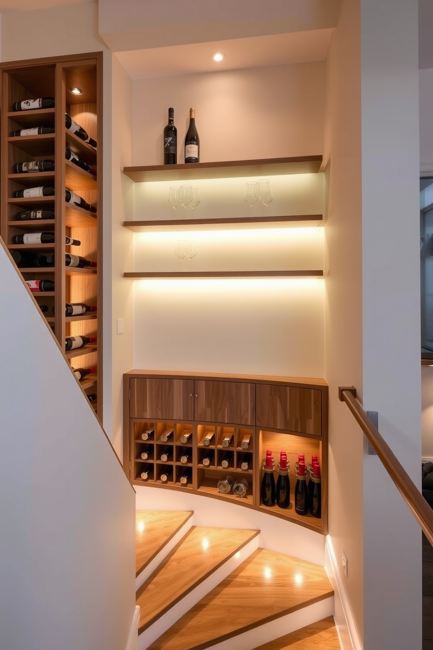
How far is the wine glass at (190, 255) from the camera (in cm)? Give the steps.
Edge pixels: (189, 240), (190, 271)
Actual span ≈ 20.9 cm
Span in the image = √((190 - 189)² + (271 - 240)²) = 31 px
Focal length ≈ 380 px
Distance = focal length × actual span / span in the image = 380 × 20.9 / 31 = 256.2 cm
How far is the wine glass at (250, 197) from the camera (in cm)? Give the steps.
Edge pixels: (249, 181), (251, 217)
Actual span ≈ 22.8 cm
Span in the image = √((251 - 249)² + (217 - 181)²) = 36 px
Distance = focal length × actual span / span in the image = 380 × 22.8 / 36 = 240.7 cm
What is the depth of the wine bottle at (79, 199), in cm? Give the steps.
Edge pixels: (65, 193), (95, 213)
Actual span ≈ 22.4 cm
Span in the image = √((95 - 65)² + (213 - 193)²) = 36 px
Distance = focal length × actual span / span in the image = 380 × 22.4 / 36 = 236.4 cm
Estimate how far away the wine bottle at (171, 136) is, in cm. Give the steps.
Edge pixels: (170, 107), (170, 164)
Actual span ≈ 38.4 cm
Span in the image = 164 - 107 = 57 px
Distance = focal length × actual span / span in the image = 380 × 38.4 / 57 = 256.0 cm
